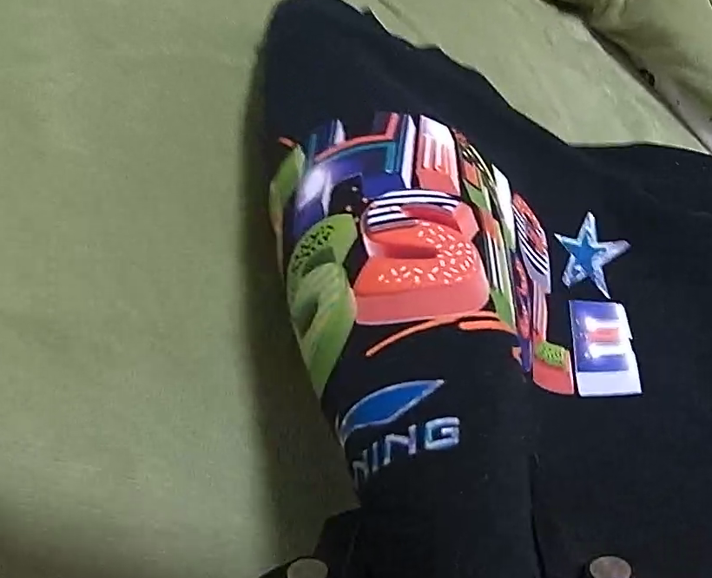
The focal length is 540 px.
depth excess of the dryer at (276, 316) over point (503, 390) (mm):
Not visible
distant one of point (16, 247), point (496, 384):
point (16, 247)
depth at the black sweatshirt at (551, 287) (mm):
176
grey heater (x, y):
Not in this picture
